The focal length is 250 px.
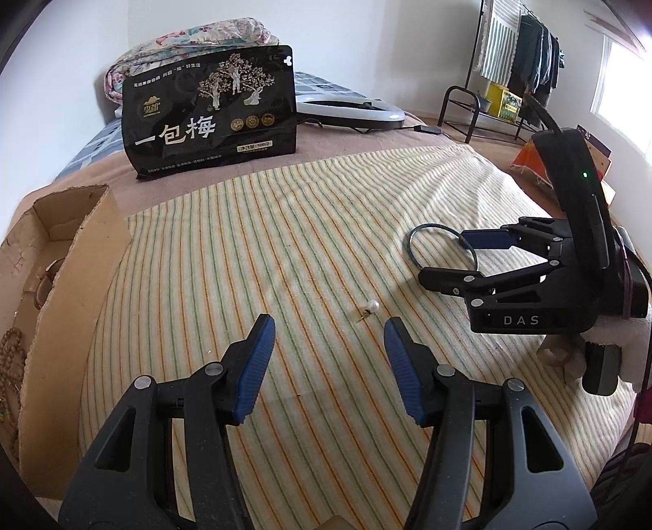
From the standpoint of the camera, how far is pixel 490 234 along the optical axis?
193 millimetres

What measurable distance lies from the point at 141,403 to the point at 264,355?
5.4cm

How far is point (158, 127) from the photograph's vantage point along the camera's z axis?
0.232 m

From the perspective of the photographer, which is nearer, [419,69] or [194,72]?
[194,72]

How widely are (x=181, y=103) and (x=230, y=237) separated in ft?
0.677

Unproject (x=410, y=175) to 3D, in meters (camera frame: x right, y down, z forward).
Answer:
(0.104, -0.101, 0.290)

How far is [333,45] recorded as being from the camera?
116.4 cm

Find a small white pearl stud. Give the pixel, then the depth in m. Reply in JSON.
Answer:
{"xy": [371, 306], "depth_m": 0.162}

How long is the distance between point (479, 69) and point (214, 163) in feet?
6.394

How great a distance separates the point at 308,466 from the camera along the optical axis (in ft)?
0.314

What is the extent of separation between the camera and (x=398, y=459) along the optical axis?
3.91 inches

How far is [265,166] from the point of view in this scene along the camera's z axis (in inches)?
11.48

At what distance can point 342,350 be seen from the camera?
0.143m

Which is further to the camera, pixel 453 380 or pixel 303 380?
pixel 303 380

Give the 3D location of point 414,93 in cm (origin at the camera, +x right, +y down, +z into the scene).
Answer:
(70.7, -131.5, 161.8)

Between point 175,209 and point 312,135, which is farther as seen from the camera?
point 312,135

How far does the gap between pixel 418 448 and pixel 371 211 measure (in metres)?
0.199

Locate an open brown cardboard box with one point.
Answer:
[61, 252]

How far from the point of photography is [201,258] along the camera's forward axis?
0.181 meters
